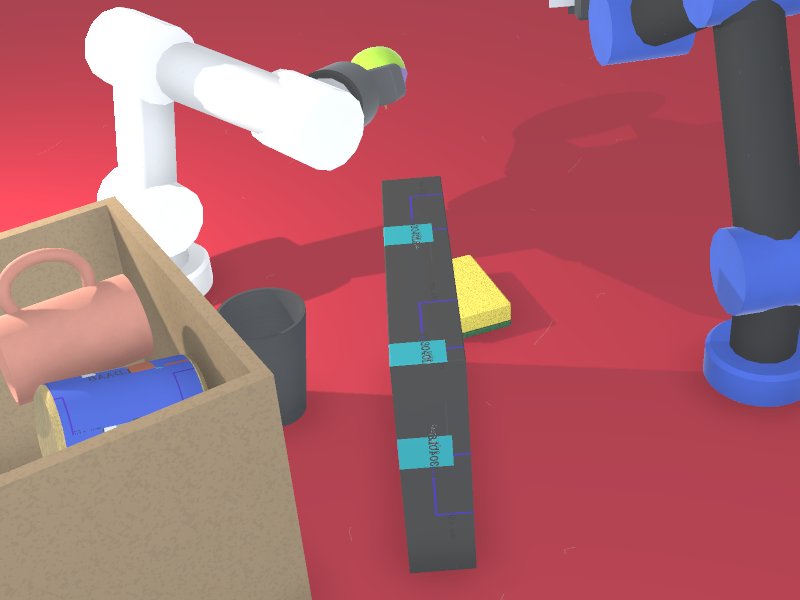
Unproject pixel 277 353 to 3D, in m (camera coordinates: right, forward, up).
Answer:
(-0.104, 0.968, -0.045)

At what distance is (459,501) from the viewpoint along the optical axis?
2.715ft

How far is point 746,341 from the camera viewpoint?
0.990 m

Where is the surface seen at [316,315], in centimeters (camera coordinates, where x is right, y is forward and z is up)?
(-8.6, 116.7, -1.6)

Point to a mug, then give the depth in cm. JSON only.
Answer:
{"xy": [69, 327], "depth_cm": 80.5}

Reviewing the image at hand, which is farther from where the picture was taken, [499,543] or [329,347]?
[329,347]

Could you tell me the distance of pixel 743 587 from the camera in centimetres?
83.4

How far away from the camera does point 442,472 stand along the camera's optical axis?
81.1cm

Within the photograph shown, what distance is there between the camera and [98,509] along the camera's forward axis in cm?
69.9

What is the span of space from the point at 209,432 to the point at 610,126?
90.9 centimetres

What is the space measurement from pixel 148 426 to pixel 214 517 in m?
0.096

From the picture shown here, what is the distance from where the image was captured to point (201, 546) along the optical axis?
759 millimetres

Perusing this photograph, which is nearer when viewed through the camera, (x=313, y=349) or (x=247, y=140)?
(x=313, y=349)

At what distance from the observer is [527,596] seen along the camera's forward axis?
842 mm

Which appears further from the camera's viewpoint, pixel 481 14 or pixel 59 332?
pixel 481 14

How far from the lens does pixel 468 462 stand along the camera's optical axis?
80.7 cm

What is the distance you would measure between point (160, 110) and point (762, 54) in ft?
1.827

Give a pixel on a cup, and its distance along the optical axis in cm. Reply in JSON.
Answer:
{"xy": [277, 348], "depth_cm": 96.5}

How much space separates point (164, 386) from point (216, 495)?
9.6 centimetres
